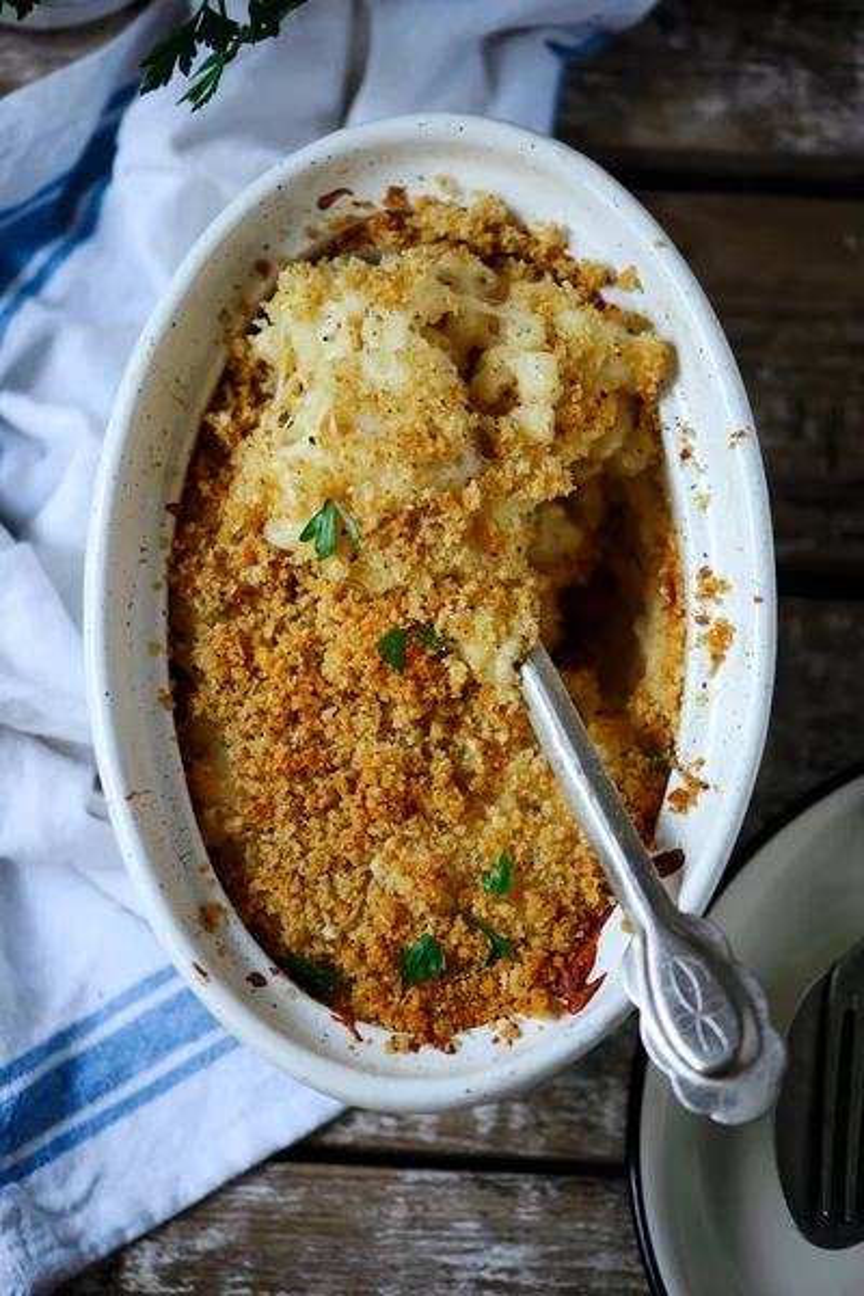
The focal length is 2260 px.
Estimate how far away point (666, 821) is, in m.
0.60
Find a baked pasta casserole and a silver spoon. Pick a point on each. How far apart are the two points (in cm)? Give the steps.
Baked pasta casserole: at (424, 612), depth ≈ 58.7 cm
Silver spoon: at (664, 942), depth ≈ 55.7 cm
Gap in the image plane ≈ 10.1 cm
Depth gap = 58.7 − 55.7 = 3.0 cm
Straight-line distance = √(gap in the image plane² + depth gap²) = √(10.1² + 3.0²) = 10.5 cm
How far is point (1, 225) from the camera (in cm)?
69.5
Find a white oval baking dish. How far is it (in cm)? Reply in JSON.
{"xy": [145, 538], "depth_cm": 60.7}
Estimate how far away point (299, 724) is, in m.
0.59
